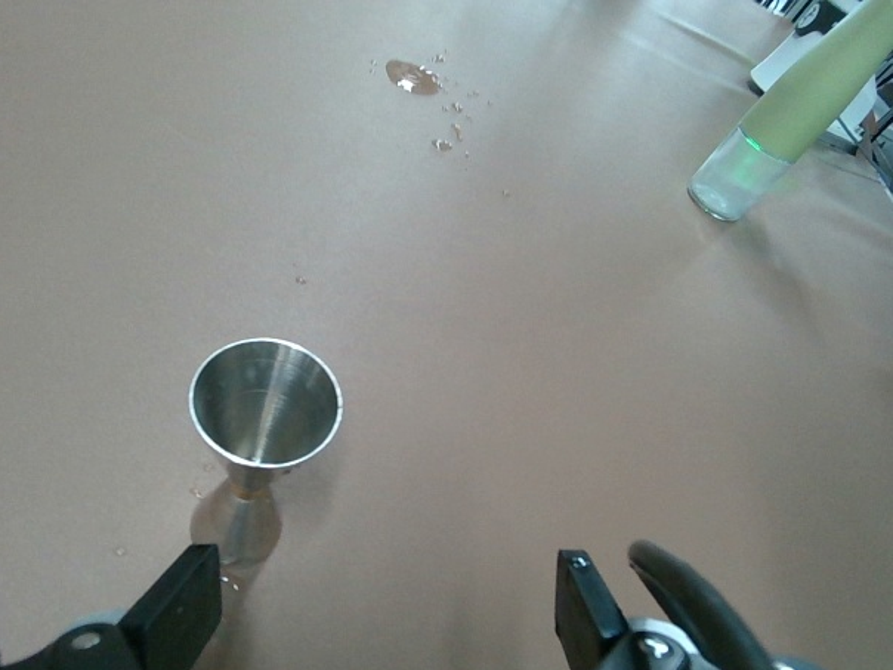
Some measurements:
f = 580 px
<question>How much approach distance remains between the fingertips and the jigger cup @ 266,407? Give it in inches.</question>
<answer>2.3in</answer>
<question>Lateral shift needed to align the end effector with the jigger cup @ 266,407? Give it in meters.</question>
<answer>Left by 0.050m</answer>
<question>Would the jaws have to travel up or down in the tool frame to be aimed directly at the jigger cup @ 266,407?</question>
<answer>Up</answer>
